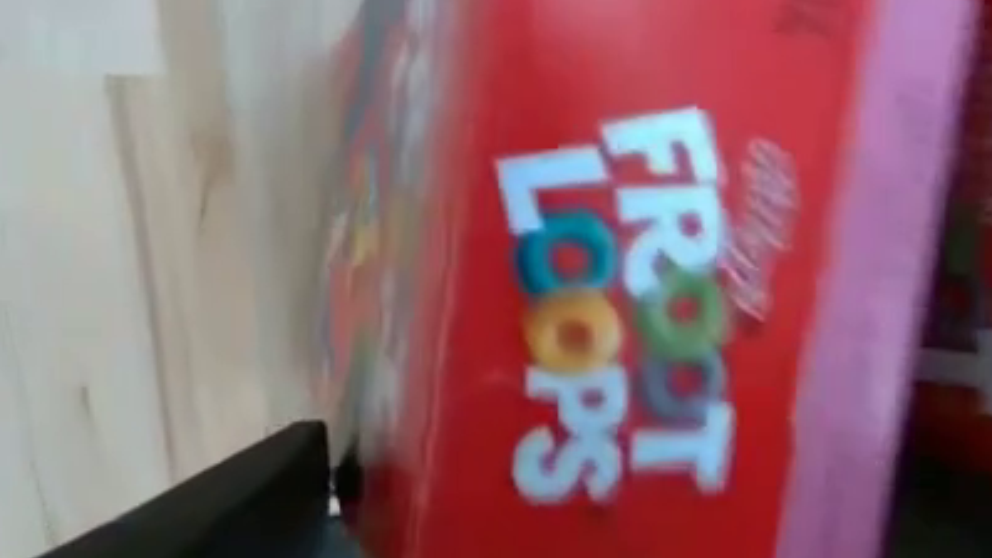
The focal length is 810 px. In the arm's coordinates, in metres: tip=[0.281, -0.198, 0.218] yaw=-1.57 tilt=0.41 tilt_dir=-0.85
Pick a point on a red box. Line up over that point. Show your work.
Red box: at (655, 48)
Going straight down, the gripper lands at: (586, 461)
Gap right in the picture ≈ -0.009 m (measured parallel to the ground, though from here the point appears right of the landing spot)
Gap up in the picture ≈ 0.046 m
Picture right, in the arm's axes = (cos(yaw), sin(yaw)) = (cos(-1.57), sin(-1.57)) = (0.001, -1.000)
Picture up, in the arm's axes = (-sin(yaw), cos(yaw)) = (1.000, 0.001)
Move = gap right * picture right + gap up * picture up = -0.009 * (0.001, -1.000) + 0.046 * (1.000, 0.001) = (0.046, 0.009) m
Target = tip + move = (0.281, -0.198) + (0.046, 0.009) = (0.327, -0.189) m
Distance to move = sqrt(0.046^2 + 0.009^2) = 0.047 m
Lined up before moving (within 0.02 m)? 0.047 >= 0.02, so no
